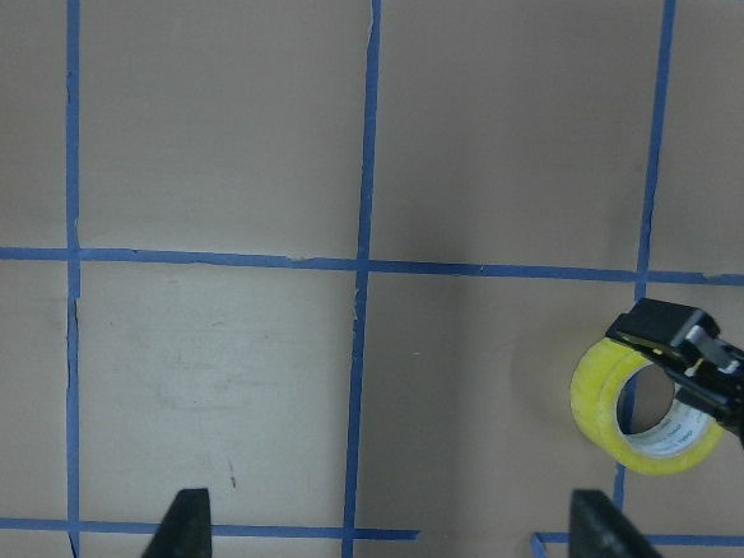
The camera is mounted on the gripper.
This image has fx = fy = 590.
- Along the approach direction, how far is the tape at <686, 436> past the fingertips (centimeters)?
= 32.2
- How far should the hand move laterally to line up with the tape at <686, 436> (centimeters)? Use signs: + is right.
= +27.2
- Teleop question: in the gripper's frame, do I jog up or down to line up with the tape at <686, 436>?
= down
